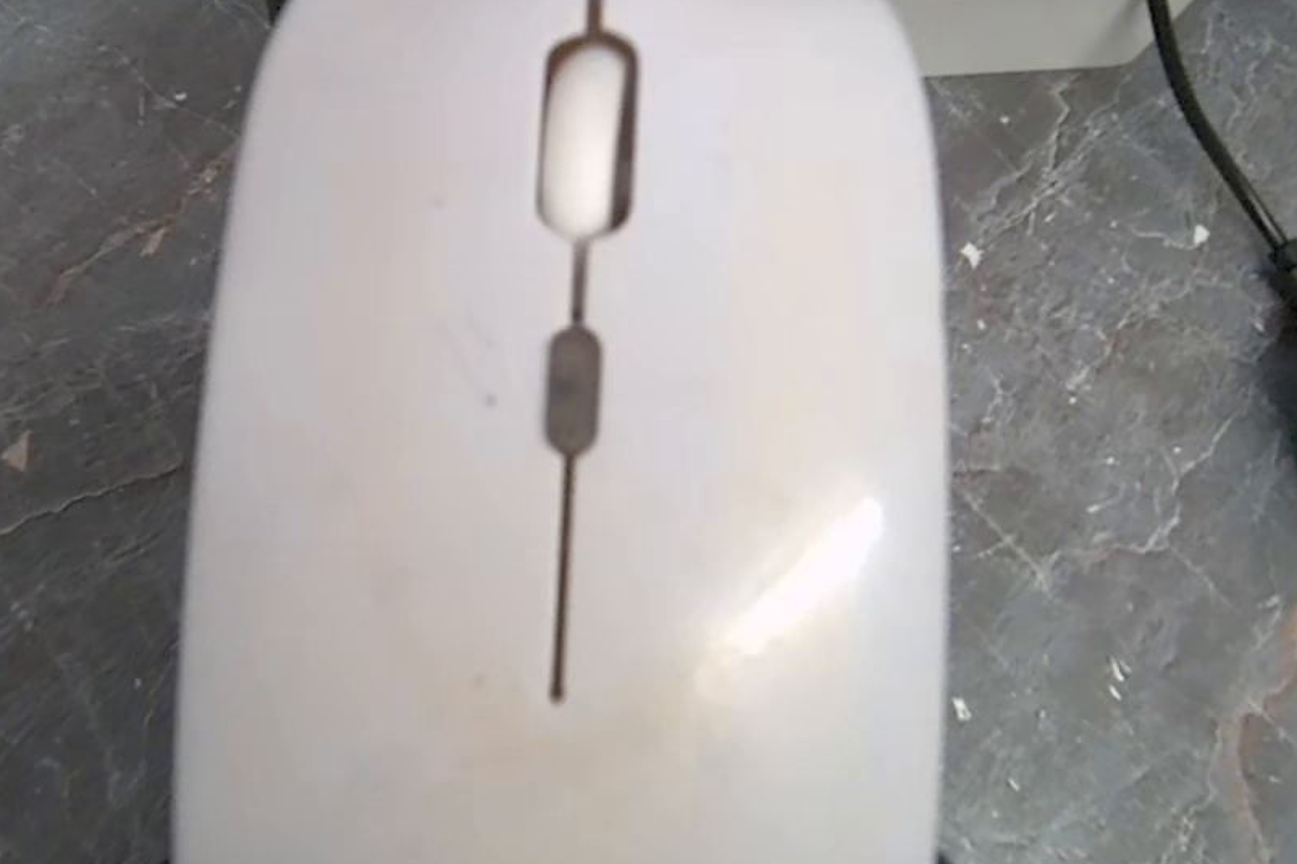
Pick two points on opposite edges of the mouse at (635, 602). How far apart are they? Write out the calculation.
Real size ≈ 5.7 cm
Opposite edges: (184, 594), (943, 609)
Size in pixels = √((943 - 184)² + (609 - 594)²) = 759 px
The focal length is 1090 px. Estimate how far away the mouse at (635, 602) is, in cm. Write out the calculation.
Depth = focal length × real size / size in pixels = 1090 × 5.7 / 759 = 8.2 cm
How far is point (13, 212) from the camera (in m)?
0.198
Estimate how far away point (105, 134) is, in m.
0.205
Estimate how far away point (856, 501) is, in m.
0.080
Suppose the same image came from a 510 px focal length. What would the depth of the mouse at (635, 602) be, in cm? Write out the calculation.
Depth = focal length × real size / size in pixels = 510 × 5.7 / 759 = 3.8 cm
